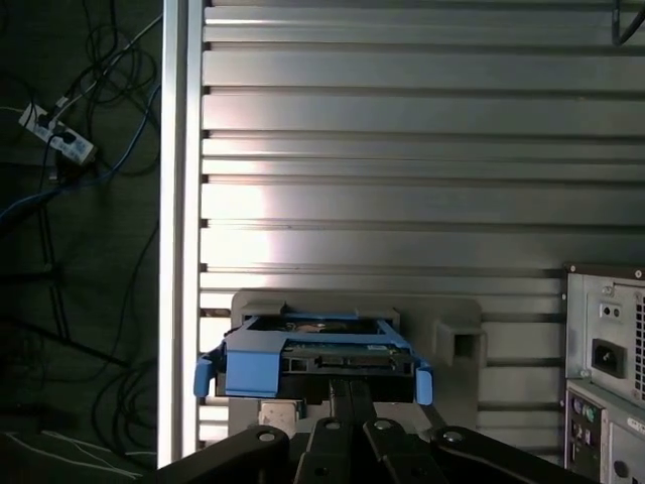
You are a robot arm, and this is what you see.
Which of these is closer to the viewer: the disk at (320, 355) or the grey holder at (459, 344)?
The disk
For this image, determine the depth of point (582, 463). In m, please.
0.319 m
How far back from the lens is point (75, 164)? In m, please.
1.172 m
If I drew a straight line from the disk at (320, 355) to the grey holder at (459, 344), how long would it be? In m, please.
0.178 m
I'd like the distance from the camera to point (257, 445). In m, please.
0.100 m
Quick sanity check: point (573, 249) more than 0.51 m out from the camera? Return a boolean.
False
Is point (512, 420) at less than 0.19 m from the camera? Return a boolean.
False
